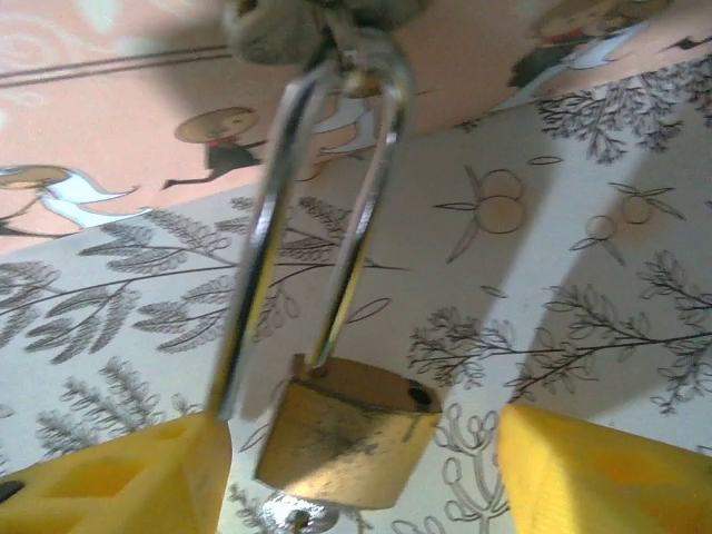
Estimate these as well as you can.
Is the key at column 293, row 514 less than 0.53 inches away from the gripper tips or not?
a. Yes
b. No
b.
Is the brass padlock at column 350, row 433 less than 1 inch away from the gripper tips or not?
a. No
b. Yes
b.
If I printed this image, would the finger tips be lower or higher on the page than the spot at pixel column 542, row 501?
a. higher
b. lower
a.
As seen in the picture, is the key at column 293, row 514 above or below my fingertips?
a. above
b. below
b.
